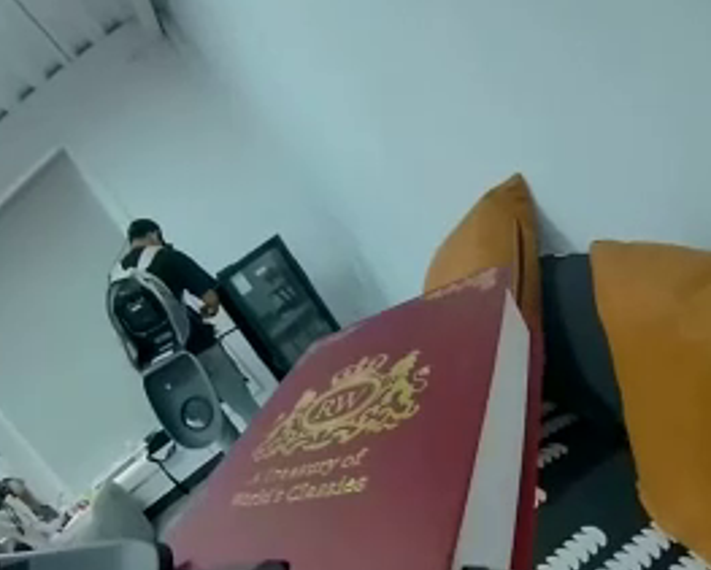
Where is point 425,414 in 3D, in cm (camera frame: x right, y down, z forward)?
(2.3, 4.2, 12.6)

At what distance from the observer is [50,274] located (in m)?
2.484

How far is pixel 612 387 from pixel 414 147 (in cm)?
65.3

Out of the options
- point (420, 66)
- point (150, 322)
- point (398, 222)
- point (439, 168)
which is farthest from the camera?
point (150, 322)

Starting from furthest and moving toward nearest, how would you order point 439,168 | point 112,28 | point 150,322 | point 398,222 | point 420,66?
point 112,28, point 150,322, point 398,222, point 439,168, point 420,66

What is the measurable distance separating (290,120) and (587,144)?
1355 millimetres

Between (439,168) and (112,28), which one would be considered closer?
(439,168)

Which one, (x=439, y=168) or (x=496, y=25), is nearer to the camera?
(x=496, y=25)

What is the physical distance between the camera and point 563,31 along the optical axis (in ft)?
1.330

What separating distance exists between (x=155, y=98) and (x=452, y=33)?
98.21 inches

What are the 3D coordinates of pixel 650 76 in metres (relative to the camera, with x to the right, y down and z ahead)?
(0.283, -0.220, 0.342)

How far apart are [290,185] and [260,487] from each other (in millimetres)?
2550

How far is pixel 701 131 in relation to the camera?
1.045 feet

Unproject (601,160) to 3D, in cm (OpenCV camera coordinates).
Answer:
(30.2, -16.7, 46.7)

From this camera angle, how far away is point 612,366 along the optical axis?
46.0 centimetres

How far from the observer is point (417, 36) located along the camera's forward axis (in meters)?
0.650

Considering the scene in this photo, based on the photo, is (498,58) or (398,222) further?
(398,222)

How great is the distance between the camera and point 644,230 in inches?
17.87

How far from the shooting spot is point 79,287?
2.524m

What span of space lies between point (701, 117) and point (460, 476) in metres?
0.422

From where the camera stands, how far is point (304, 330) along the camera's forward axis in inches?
79.04

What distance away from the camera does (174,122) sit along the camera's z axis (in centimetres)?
249.2

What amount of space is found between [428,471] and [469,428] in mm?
18
